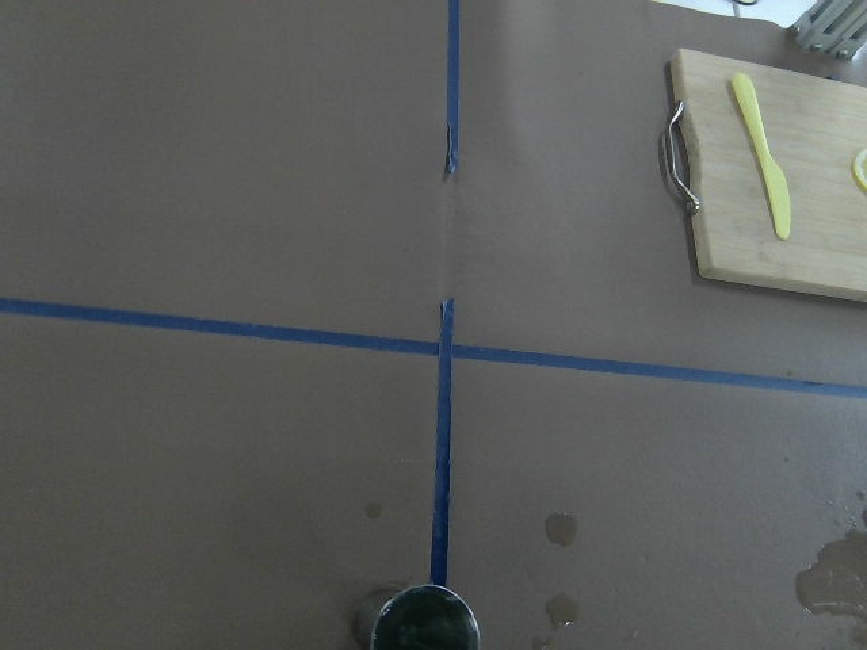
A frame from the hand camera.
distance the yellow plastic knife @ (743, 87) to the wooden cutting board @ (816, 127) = 0.08m.
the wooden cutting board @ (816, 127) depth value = 0.59m.
